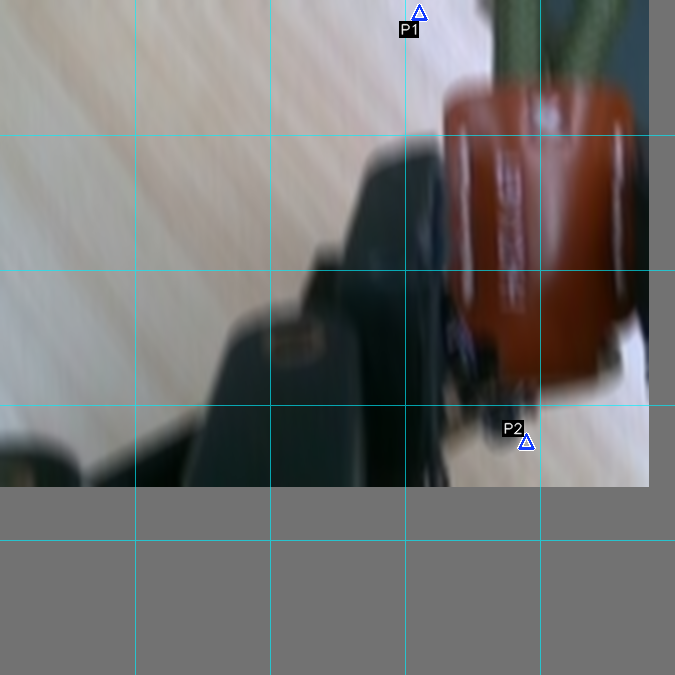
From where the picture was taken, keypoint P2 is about 24.0cm away.
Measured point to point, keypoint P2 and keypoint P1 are 13.9cm apart.
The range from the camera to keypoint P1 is 25.4cm.
